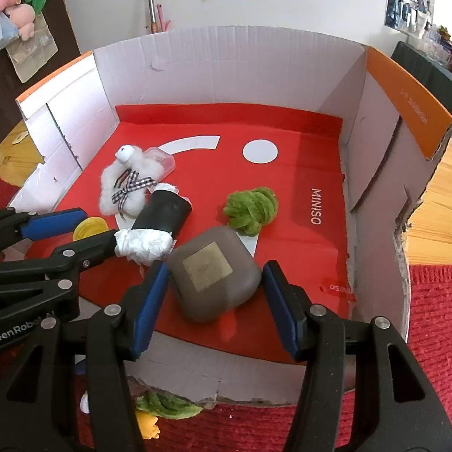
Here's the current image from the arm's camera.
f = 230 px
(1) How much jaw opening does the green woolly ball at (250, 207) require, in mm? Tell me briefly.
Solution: I'd put it at 33 mm.
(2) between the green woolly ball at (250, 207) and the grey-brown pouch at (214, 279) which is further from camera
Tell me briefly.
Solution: I think the green woolly ball.
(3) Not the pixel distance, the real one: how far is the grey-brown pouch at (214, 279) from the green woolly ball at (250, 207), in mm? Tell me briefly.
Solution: ~51 mm
